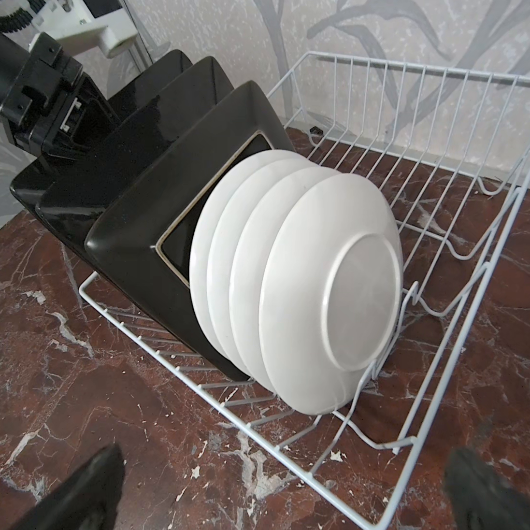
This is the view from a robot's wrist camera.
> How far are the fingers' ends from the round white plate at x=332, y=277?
16.0 cm
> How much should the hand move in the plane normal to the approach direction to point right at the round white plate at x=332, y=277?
right 4.1 cm and down 2.3 cm
